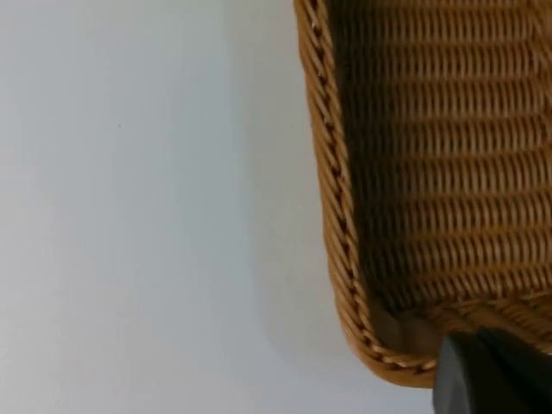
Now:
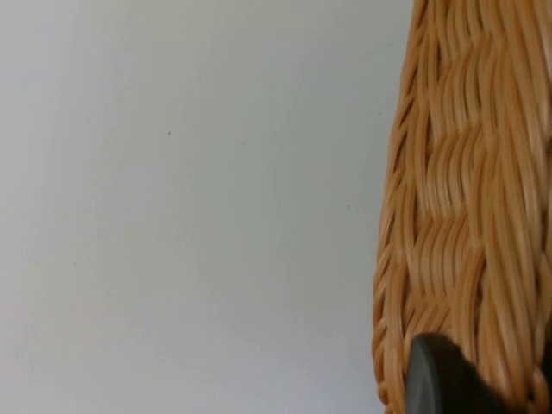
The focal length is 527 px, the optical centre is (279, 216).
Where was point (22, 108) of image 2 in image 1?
[8, 146]
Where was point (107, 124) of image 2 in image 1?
[72, 134]
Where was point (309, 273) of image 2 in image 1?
[276, 189]
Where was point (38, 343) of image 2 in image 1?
[82, 310]
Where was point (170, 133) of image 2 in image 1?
[121, 122]
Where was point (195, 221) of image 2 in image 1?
[166, 181]
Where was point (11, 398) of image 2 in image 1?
[77, 355]
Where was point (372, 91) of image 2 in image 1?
[277, 20]
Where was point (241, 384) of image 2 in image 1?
[250, 294]
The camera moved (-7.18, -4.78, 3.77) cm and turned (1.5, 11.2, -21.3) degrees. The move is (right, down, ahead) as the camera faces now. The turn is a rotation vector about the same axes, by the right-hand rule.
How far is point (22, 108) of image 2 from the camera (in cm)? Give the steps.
Same point in image 1: (8, 146)
Lens distortion: small
With the camera's turn undone = (8, 146) rotated by (-1.5, -11.2, 21.3) degrees = (-84, 27)
Disparity in x = -84 - 22 = -106 px
Pixels from centre = -84 - 279 = -363 px
Depth = (focal length * move right - pixels from centre * move ahead) / disparity = (527 * (-7.18) - (-363) * 3.77) / (-106) = (-3783.86 - (-1368.51)) / (-106) = -2415.35 / (-106) = 22.8 cm
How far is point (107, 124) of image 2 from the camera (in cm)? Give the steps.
Same point in image 1: (72, 134)
Lens distortion: small
With the camera's turn undone = (72, 134) rotated by (-1.5, -11.2, 21.3) degrees = (-7, 45)
Disparity in x = -7 - 107 = -114 px
Pixels from centre = -7 - 279 = -286 px
Depth = (focal length * move right - pixels from centre * move ahead) / disparity = (527 * (-7.18) - (-286) * 3.77) / (-114) = (-3783.86 - (-1078.22)) / (-114) = -2705.64 / (-114) = 23.7 cm
